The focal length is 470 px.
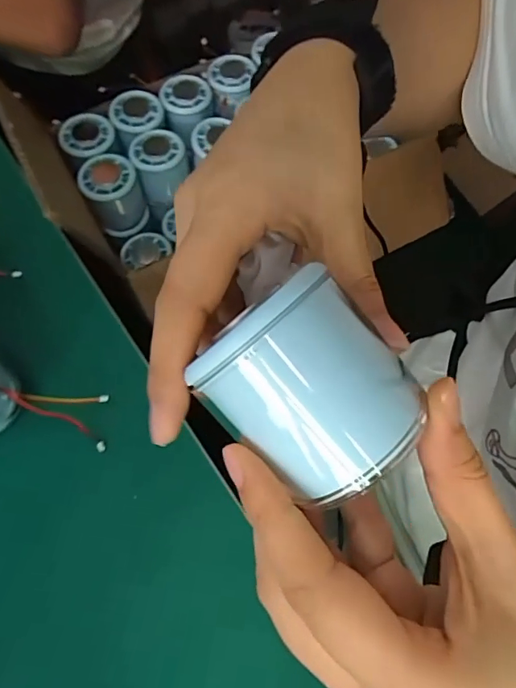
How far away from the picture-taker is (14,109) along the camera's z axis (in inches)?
16.84

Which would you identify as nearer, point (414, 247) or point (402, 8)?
point (402, 8)

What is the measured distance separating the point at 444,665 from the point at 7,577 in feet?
1.008

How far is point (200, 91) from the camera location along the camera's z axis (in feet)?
1.745

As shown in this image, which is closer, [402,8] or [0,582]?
[402,8]

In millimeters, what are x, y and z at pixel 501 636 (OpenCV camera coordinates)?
(66, 79, 126)

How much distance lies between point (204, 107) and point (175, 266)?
445 mm

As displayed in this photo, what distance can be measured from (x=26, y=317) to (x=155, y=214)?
25.6 cm

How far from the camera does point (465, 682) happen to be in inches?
4.52

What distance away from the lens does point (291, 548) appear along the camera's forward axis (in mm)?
128

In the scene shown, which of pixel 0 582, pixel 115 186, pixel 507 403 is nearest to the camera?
pixel 507 403

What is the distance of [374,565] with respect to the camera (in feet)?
0.556

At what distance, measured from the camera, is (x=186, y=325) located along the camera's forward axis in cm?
14.8

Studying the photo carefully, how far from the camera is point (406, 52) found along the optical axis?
0.941 feet

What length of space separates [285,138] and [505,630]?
0.538ft

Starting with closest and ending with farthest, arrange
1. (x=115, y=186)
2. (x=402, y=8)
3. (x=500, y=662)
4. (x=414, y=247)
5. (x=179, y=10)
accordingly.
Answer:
(x=500, y=662) → (x=402, y=8) → (x=115, y=186) → (x=414, y=247) → (x=179, y=10)

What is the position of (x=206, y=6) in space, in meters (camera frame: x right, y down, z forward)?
(-0.155, -1.020, 1.415)

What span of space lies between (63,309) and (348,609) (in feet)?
0.968

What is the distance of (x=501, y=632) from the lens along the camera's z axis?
0.126 meters

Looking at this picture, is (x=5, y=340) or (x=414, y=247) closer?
(x=5, y=340)

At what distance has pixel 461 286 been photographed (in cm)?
51.4

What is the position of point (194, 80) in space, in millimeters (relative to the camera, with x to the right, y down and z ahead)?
(-73, -301, 535)

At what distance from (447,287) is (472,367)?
0.697 ft
